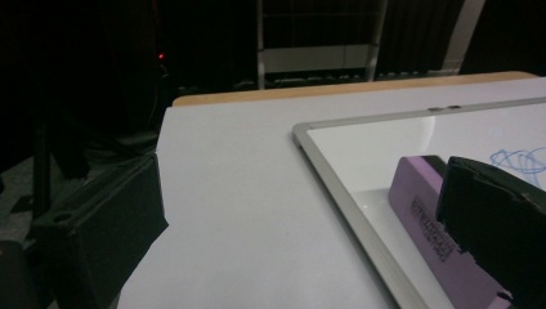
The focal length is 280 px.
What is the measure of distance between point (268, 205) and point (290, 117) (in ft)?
0.60

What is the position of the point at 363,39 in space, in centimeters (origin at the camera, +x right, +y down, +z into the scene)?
(62.5, -79.8, 192.1)

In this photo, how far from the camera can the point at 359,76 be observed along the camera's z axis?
2.00m

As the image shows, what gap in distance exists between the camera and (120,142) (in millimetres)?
1365

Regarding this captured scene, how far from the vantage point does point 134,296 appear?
0.18m

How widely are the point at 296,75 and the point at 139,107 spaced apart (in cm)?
109.1

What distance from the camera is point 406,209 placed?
220 millimetres

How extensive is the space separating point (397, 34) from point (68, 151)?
8.149ft

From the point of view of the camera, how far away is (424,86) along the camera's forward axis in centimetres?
51.4

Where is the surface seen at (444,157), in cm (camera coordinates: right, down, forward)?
(19.0, 0.3, 30.8)

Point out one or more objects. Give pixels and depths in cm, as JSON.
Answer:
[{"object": "eraser", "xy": [421, 215], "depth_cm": 20.0}]

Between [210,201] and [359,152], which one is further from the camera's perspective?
[359,152]

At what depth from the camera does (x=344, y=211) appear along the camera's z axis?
23.5cm

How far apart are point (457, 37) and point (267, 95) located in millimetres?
2889

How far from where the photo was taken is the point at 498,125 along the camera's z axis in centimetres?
37.0

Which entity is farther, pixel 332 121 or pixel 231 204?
pixel 332 121

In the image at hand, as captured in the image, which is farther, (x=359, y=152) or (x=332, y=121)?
(x=332, y=121)

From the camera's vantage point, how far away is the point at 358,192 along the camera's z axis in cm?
26.0
